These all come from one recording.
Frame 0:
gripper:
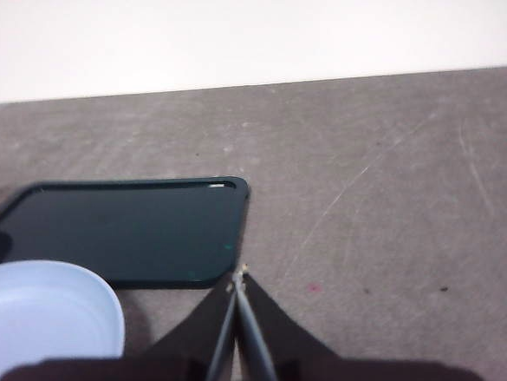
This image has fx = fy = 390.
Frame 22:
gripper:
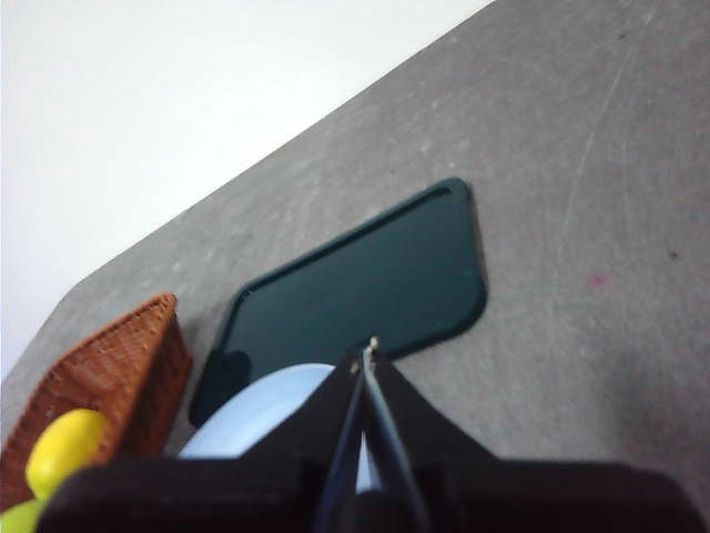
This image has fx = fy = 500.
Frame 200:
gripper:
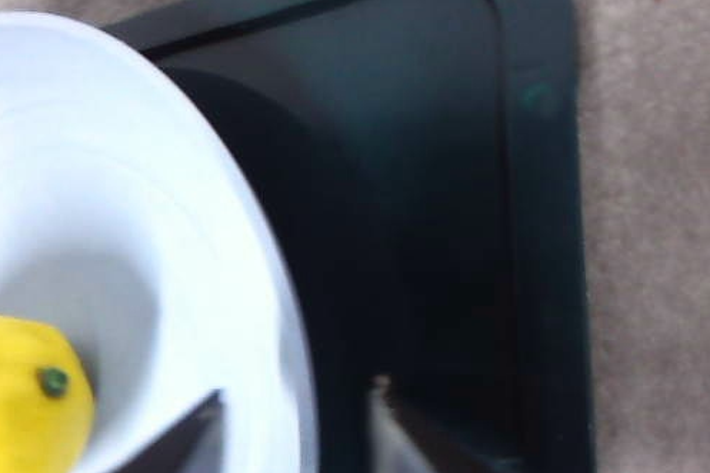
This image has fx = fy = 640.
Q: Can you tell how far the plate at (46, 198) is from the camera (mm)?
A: I'd estimate 178 mm.
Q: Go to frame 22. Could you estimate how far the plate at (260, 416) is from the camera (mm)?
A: It's about 342 mm away.
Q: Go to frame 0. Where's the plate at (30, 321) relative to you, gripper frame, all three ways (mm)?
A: To get to the plate at (30, 321): 153 mm left, 112 mm down and 137 mm forward.
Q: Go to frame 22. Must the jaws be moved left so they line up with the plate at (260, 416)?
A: Yes.
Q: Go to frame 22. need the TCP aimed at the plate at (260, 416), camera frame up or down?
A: Should be down.
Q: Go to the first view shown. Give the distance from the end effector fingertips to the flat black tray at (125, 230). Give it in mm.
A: approx 267 mm
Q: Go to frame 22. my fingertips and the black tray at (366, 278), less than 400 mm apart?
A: Yes.
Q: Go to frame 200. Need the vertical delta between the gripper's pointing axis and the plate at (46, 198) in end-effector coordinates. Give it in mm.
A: The plate at (46, 198) is 29 mm up.
